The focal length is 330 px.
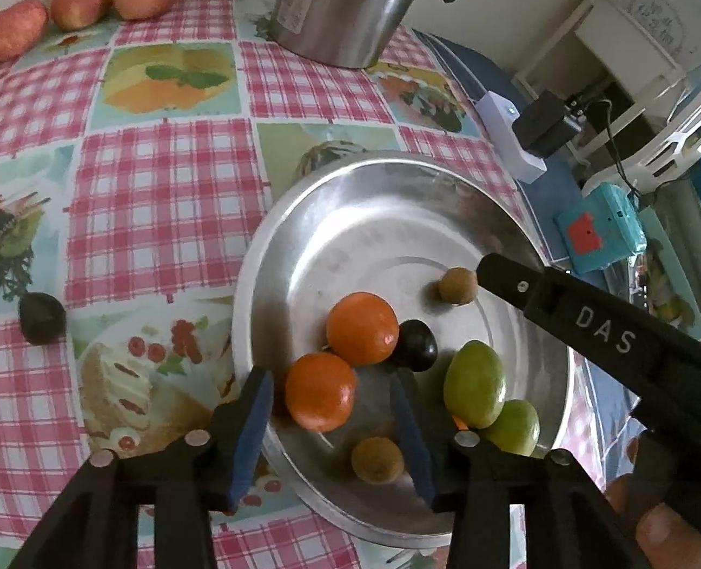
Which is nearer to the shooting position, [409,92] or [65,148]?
[65,148]

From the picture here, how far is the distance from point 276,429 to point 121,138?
7.86 inches

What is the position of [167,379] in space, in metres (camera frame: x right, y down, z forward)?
(-0.087, 0.045, 0.136)

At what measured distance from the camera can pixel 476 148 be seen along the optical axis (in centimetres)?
29.8

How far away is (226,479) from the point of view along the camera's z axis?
0.061 meters

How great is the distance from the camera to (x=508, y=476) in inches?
2.50

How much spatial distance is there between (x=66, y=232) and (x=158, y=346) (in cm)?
9.0

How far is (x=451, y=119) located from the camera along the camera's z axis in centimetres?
30.1

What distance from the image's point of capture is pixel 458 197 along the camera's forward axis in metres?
0.223

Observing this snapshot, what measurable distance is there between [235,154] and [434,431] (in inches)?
7.52

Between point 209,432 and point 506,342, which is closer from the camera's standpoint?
point 209,432

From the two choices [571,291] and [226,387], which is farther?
[226,387]

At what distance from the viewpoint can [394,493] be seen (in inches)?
5.93

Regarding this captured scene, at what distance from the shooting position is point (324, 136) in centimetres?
22.5

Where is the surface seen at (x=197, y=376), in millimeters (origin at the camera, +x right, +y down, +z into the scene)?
(-73, 44, 143)

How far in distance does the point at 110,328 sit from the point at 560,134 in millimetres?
394

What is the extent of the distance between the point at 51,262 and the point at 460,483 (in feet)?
0.676

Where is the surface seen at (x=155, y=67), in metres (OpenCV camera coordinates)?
(-0.153, -0.177, 0.190)

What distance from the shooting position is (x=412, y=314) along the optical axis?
0.662 ft

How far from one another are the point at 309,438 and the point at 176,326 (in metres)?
0.085

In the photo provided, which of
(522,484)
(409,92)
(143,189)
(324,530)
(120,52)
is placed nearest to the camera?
(522,484)

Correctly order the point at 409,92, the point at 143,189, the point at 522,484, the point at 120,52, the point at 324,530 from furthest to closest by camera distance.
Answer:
1. the point at 409,92
2. the point at 120,52
3. the point at 143,189
4. the point at 324,530
5. the point at 522,484

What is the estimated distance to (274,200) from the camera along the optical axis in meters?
0.191
